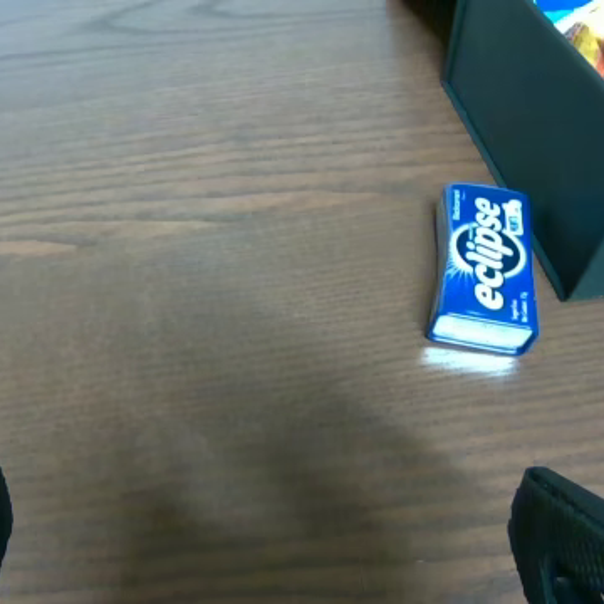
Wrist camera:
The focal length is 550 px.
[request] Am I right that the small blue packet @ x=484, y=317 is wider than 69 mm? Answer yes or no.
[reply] no
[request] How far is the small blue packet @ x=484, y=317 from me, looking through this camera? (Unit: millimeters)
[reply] approx. 210 mm
